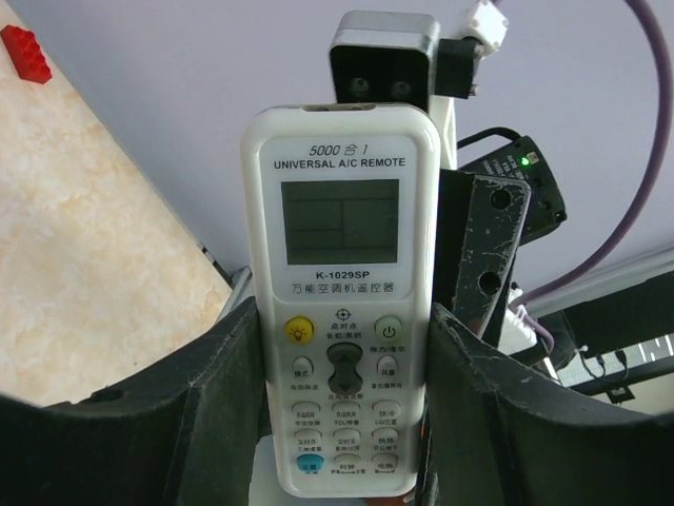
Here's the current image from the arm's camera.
1. Please report the distance between the lens and the point at [136, 245]. [metres]
That's 0.625 m.
2. So how far away from us is the point at [461, 53] in this picture? [metres]
I'd say 0.176 m.
3. Need depth of the point at [251, 174] from the camera. [metres]
Close to 0.110 m.
4. Tell me whether the slim white rectangular remote control @ [340, 317] is closer to the camera than the point at [161, 295].
yes
5. Next: depth of the point at [3, 385] minus depth of the point at [489, 392]. [metres]
Looks like 0.329 m.
